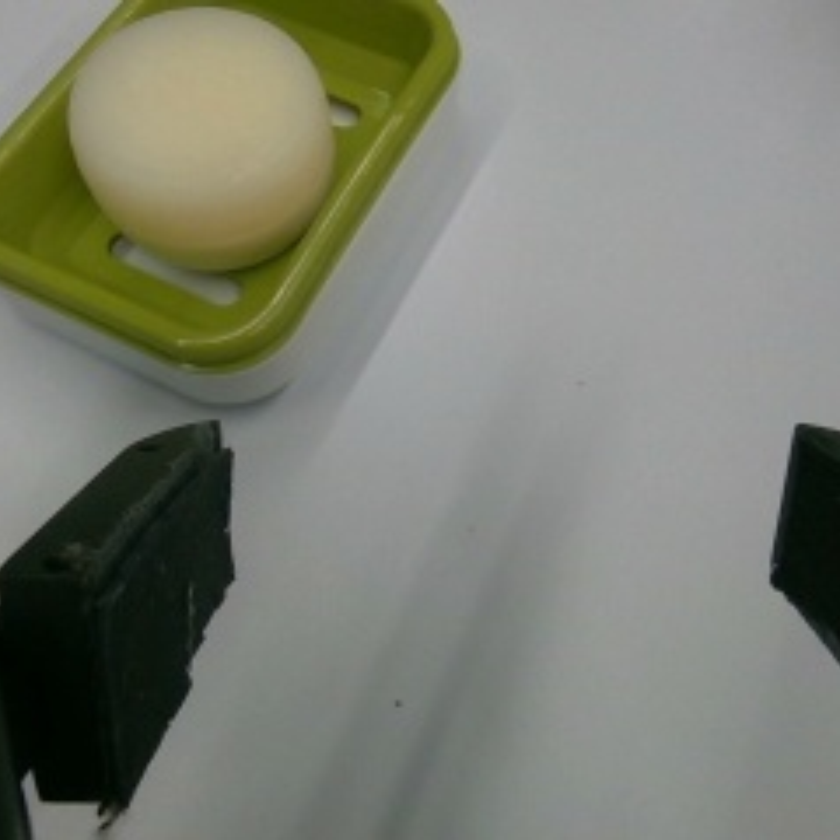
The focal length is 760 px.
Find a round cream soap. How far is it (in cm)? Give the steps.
Location: (201, 138)
Opposite edges: (91, 194), (319, 80)
Span in pixels = sqrt((319 - 91)^2 + (194 - 80)^2) = 255 px
Actual span ≈ 6.4 cm
Distance from the camera = focal length * actual span / span in pixels = 760 * 6.4 / 255 = 19.1 cm
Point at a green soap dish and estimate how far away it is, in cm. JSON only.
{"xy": [29, 218], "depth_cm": 20.1}
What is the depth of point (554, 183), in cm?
23.9
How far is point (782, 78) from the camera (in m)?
0.258
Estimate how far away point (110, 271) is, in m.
0.210
